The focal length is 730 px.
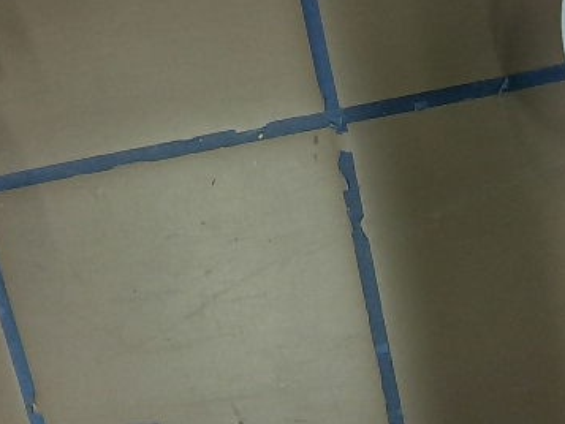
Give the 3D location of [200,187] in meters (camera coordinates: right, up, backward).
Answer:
(-0.053, 0.016, -0.473)

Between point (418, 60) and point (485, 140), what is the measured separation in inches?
2.55

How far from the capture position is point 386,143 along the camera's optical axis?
45.4cm

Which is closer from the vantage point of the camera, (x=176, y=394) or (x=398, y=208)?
(x=398, y=208)

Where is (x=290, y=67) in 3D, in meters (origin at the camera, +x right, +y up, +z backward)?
(0.005, 0.089, -0.448)

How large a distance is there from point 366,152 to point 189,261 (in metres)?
0.14

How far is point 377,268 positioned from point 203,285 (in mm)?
115

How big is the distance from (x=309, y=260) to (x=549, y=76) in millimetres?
190

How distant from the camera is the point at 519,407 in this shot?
0.49 meters

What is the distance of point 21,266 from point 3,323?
0.04m

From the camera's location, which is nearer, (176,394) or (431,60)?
(431,60)

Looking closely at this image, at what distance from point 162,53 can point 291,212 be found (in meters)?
0.13

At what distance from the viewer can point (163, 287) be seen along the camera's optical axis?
1.615 feet

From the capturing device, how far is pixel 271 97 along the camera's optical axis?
1.490 ft

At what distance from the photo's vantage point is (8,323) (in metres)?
0.51

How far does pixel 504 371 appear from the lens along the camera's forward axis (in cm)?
48.4

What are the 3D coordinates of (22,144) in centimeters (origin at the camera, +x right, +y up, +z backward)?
(-16.6, 4.3, -47.8)

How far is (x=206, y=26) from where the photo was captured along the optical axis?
448mm

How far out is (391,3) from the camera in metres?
0.43

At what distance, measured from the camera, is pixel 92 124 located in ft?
1.54

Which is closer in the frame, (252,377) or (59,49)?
(59,49)
